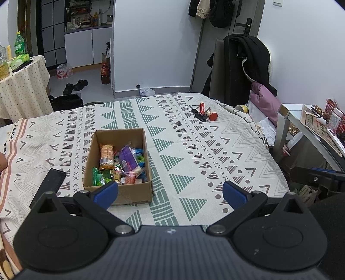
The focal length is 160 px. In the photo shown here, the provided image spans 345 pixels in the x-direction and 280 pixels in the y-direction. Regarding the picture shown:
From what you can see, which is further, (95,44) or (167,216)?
(95,44)

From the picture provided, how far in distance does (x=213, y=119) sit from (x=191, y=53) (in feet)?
4.223

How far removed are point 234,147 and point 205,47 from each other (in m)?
1.365

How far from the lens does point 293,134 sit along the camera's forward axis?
2.457 ft

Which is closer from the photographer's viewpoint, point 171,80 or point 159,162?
point 159,162

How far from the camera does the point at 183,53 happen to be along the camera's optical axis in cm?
158.0

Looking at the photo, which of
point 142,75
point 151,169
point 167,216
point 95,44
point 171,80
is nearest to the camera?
point 167,216

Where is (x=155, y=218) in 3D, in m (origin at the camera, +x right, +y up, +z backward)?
(-0.039, -0.187, -0.372)

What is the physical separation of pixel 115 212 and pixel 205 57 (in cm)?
167.4

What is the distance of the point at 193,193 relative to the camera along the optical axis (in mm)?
434

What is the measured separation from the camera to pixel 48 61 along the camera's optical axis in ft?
7.151

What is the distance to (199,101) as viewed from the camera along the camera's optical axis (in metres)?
0.808

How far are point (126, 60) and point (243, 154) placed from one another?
56.52 inches

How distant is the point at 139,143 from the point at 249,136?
44.3cm

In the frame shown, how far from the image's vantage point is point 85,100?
1.575 m

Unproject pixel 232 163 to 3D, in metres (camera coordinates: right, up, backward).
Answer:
(0.217, -0.068, -0.528)

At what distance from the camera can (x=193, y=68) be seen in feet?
5.777

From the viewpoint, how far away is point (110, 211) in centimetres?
36.9

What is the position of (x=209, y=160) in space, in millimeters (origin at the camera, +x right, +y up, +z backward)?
(132, -57, -536)

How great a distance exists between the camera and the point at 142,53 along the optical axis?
56.51 inches

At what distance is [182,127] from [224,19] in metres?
1.129

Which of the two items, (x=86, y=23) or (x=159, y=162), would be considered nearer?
(x=159, y=162)

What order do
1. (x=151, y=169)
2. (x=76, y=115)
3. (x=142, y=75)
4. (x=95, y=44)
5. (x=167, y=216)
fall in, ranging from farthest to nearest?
(x=95, y=44), (x=142, y=75), (x=76, y=115), (x=151, y=169), (x=167, y=216)
